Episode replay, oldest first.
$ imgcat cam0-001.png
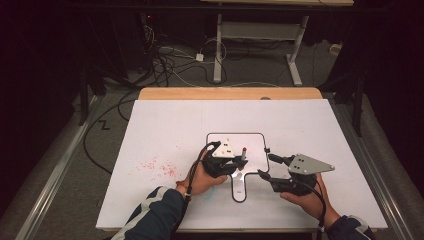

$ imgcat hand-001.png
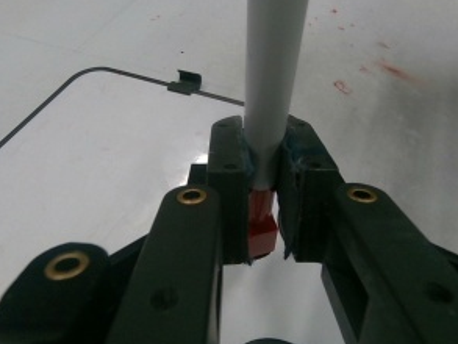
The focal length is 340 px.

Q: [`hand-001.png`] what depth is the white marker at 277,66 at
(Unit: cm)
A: 8.2 centimeters from the camera.
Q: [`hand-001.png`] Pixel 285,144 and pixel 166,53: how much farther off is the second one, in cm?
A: 15.3 centimeters more distance.
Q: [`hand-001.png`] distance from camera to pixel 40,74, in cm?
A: Looks like 23.9 centimeters.
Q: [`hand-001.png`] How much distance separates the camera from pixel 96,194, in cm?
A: About 17.2 centimeters.
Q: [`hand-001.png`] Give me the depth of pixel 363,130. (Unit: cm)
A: Close to 20.2 centimeters.
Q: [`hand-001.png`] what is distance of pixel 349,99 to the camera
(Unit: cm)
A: 21.9 centimeters or so.
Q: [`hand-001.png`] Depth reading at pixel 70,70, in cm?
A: Roughly 24.1 centimeters.
